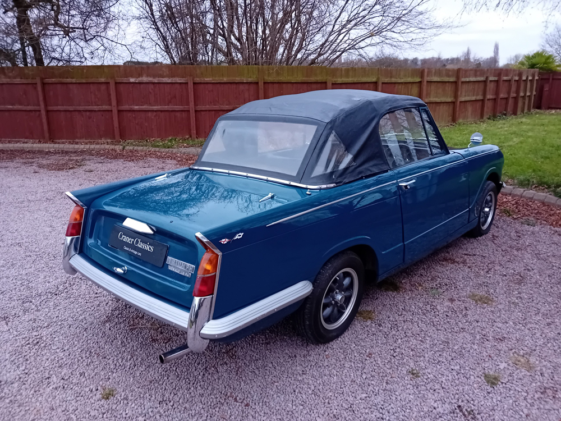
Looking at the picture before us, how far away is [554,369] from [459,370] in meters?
0.66

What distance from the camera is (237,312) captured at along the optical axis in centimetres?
252

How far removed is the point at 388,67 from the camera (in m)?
18.8

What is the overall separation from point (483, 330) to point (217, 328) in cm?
225

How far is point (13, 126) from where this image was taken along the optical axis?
1325 centimetres

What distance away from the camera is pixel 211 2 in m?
14.8

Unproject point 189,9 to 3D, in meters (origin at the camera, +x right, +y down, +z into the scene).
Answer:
(-3.22, -7.14, 15.12)

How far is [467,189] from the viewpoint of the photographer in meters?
4.64

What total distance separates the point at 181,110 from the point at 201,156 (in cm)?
942

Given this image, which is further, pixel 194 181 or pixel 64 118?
pixel 64 118

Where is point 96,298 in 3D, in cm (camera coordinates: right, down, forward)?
(-169, 82, 393)

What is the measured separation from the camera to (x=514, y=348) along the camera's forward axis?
3180 mm

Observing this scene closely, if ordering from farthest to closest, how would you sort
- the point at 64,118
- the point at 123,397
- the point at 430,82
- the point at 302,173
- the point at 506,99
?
1. the point at 506,99
2. the point at 430,82
3. the point at 64,118
4. the point at 302,173
5. the point at 123,397

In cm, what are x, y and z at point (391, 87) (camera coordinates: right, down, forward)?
(382, -421, 1462)

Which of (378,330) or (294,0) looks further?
(294,0)

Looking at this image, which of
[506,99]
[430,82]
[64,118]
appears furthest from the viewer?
[506,99]

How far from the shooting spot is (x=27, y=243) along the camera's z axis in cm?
523

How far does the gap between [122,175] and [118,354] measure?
22.1 ft

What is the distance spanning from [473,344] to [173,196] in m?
2.53

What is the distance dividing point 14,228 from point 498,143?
11146 millimetres

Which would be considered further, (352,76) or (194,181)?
(352,76)

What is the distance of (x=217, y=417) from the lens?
8.42 ft

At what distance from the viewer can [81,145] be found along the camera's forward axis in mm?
12562
